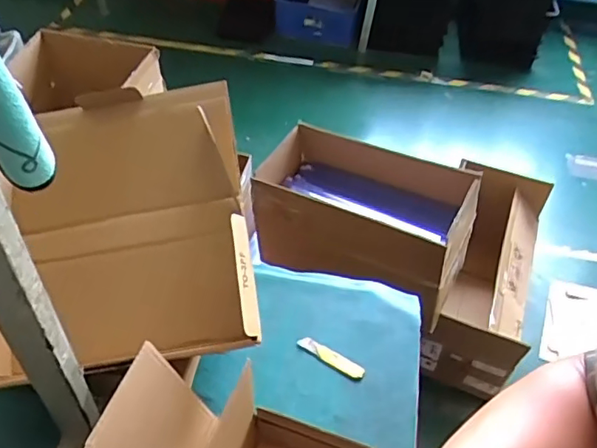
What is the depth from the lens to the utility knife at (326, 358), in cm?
82.8
